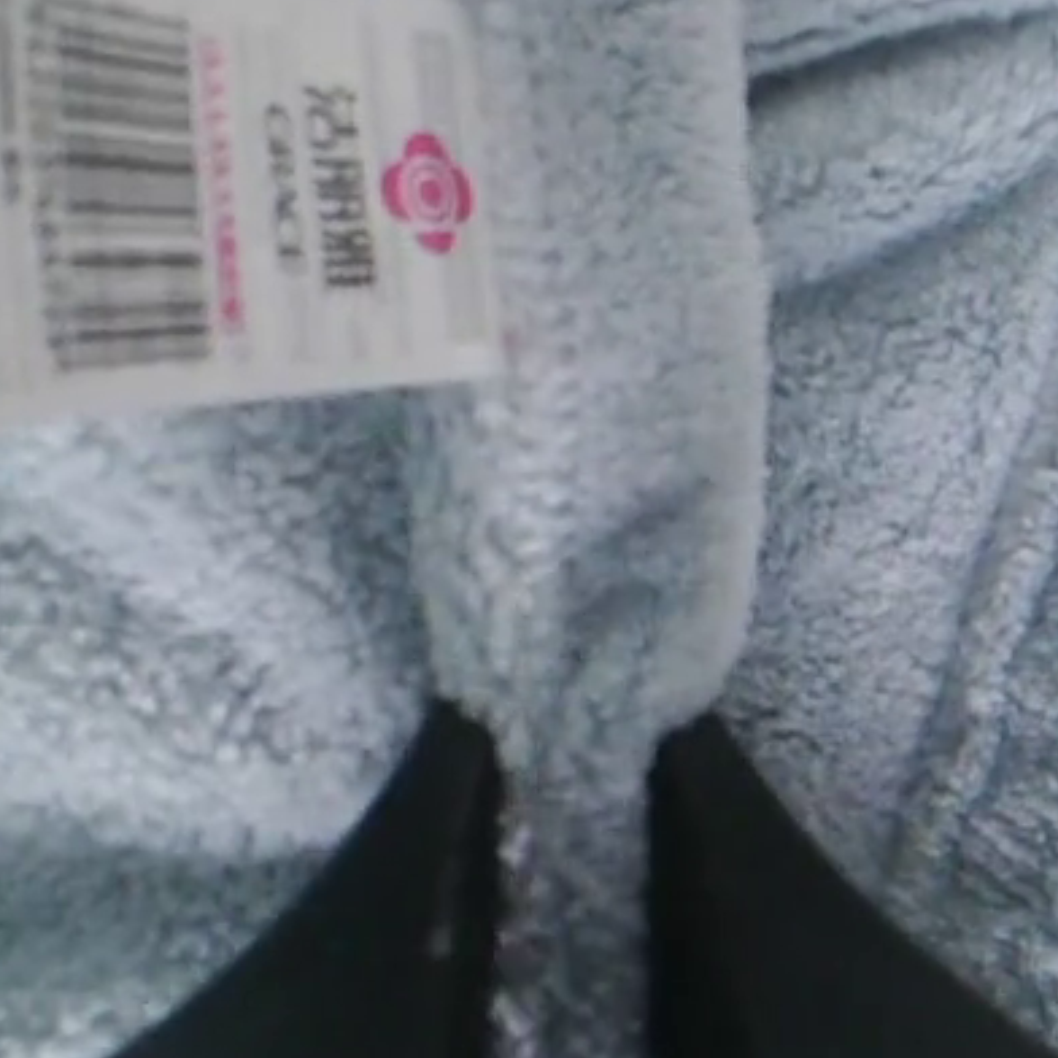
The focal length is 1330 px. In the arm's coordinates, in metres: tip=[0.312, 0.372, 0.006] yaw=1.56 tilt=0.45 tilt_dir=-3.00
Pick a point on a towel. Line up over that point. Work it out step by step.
Towel: at (986, 379)
Spot straight below the gripper: (570, 782)
Offset right in the picture ≈ 0.039 m
Offset up in the picture ≈ 0.037 m
Picture right, in the arm's axes = (cos(yaw), sin(yaw)) = (cos(1.56), sin(1.56)) = (0.011, 1.000)
Picture up, in the arm's axes = (-sin(yaw), cos(yaw)) = (-1.000, 0.011)
Move = offset right × picture right + offset up × picture up = 0.039 × (0.011, 1.000) + 0.037 × (-1.000, 0.011) = (-0.037, 0.039) m
New position = tip + move = (0.312, 0.372) + (-0.037, 0.039) = (0.275, 0.411) m
Distance to move = √((-0.037)² + 0.039²) = 0.054 m
Lined up already (within 0.02 m)? 0.054 ≥ 0.02, so no
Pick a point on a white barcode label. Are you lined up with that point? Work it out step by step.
White barcode label: at (203, 163)
Spot straight below the gripper: (570, 782)
Offset right in the picture ≈ -0.026 m
Offset up in the picture ≈ 0.049 m
Picture right, in the arm's axes = (cos(yaw), sin(yaw)) = (cos(1.56), sin(1.56)) = (0.011, 1.000)
Picture up, in the arm's axes = (-sin(yaw), cos(yaw)) = (-1.000, 0.011)
Move = offset right × picture right + offset up × picture up = -0.026 × (0.011, 1.000) + 0.049 × (-1.000, 0.011) = (-0.049, -0.025) m
New position = tip + move = (0.312, 0.372) + (-0.049, -0.025) = (0.263, 0.347) m
Distance to move = √((-0.049)² + (-0.025)²) = 0.055 m
Lined up (within 0.02 m)? 0.055 ≥ 0.02, so no
